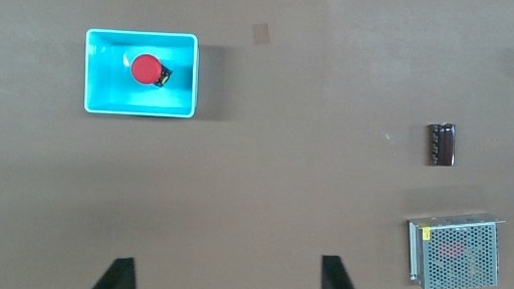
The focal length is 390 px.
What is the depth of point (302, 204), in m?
0.596
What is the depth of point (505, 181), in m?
0.598
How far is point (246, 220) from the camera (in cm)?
59.6
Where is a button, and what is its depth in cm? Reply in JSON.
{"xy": [146, 68], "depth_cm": 49.8}
